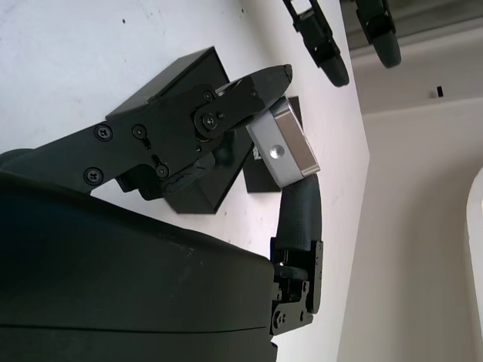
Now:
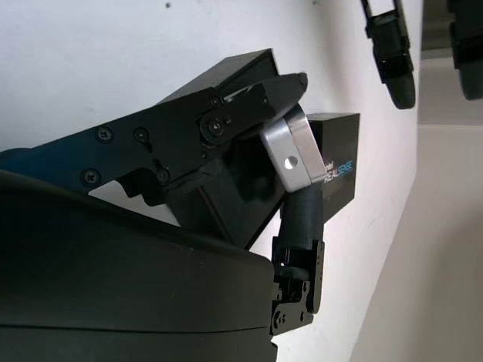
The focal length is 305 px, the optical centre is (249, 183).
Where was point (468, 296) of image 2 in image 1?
[430, 244]
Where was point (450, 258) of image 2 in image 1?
[411, 216]
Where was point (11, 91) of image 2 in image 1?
[26, 90]
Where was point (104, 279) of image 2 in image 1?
on the gripper
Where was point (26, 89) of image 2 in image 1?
[36, 88]
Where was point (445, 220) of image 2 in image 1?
[401, 185]
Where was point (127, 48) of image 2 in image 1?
[102, 54]
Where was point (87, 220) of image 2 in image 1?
on the gripper
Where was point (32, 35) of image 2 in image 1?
[34, 48]
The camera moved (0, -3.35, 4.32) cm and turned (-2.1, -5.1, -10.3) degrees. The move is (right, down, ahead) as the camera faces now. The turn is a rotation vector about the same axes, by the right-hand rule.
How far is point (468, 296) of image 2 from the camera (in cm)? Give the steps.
Match in image 1: (430, 244)
Lens distortion: small
Without the rotation = (430, 244) rotated by (2.1, 5.1, 10.3) degrees = (453, 271)
Shift in y = 271 - 296 = -25 px
Pixels from centre = 271 - 183 = 88 px
Depth = (focal length * move down - pixels from centre * move ahead) / shift = (305 * (-3.35) - 88 * 4.32) / (-25) = (-1021.75 - 380.16) / (-25) = -1401.91 / (-25) = 56.1 cm
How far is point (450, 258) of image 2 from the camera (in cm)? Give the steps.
Match in image 1: (411, 216)
Lens distortion: small
Without the rotation = (411, 216) rotated by (2.1, 5.1, 10.3) degrees = (438, 238)
Shift in y = 238 - 258 = -20 px
Pixels from centre = 238 - 183 = 55 px
Depth = (focal length * move down - pixels from centre * move ahead) / shift = (305 * (-3.35) - 55 * 4.32) / (-20) = (-1021.75 - 237.6) / (-20) = -1259.35 / (-20) = 63.0 cm
